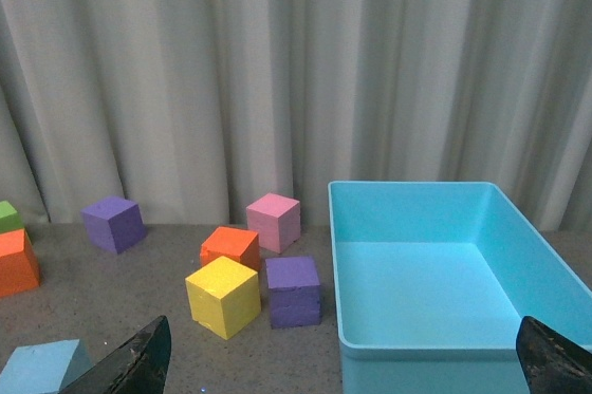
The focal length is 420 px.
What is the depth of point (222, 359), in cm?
44.8
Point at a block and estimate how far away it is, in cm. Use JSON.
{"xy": [223, 291], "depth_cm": 44.9}
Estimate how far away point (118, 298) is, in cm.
54.0
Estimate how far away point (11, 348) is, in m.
0.467
